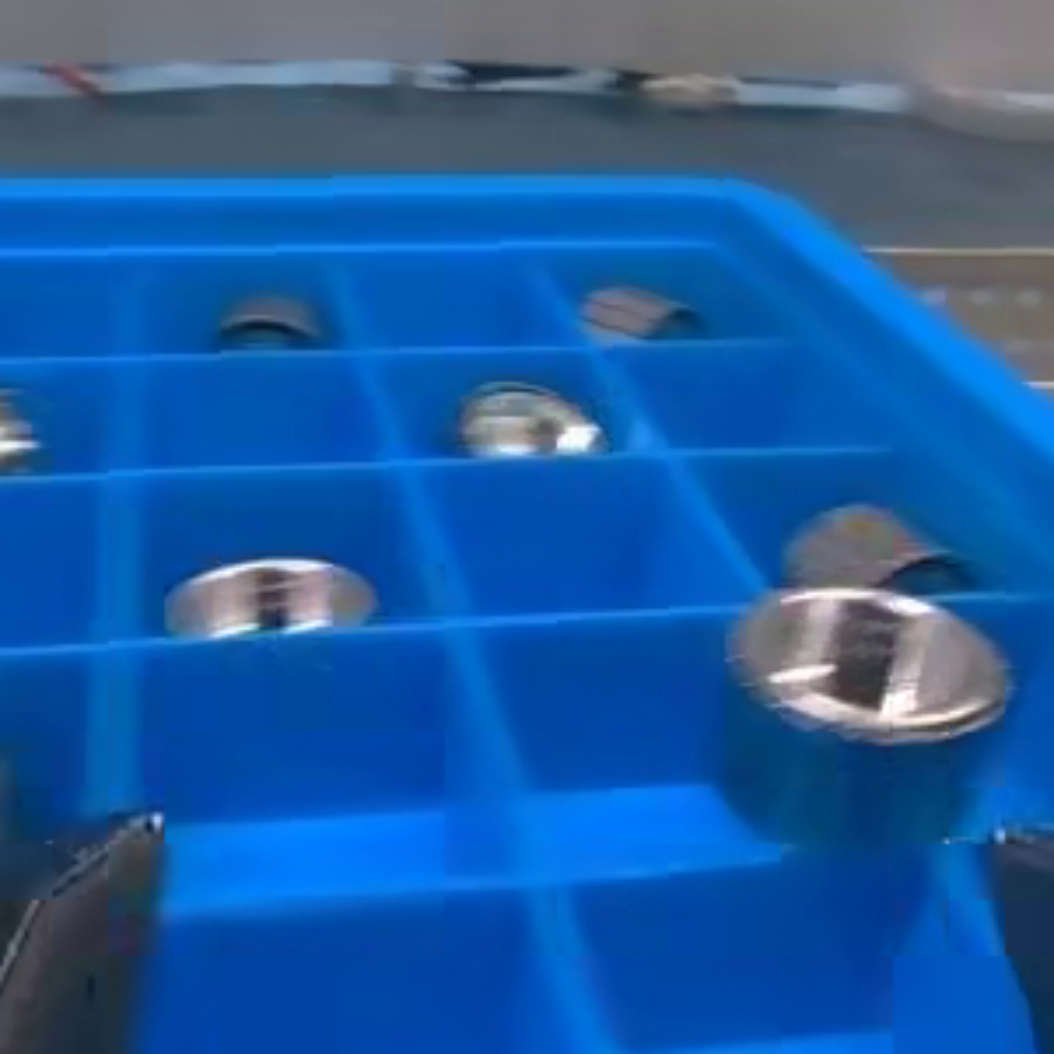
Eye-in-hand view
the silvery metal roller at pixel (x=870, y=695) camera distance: 17.8cm
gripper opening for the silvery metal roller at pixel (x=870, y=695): 3.2cm
